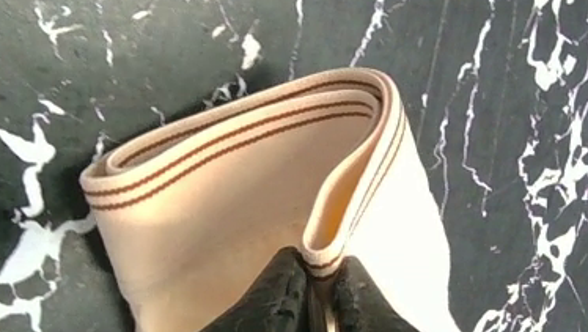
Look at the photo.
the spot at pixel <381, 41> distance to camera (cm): 21.2
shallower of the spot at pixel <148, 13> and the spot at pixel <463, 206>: spot at pixel <148, 13>
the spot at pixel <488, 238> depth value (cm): 26.4
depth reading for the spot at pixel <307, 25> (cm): 19.6
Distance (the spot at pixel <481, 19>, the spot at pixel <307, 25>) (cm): 7.3
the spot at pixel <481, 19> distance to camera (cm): 23.4
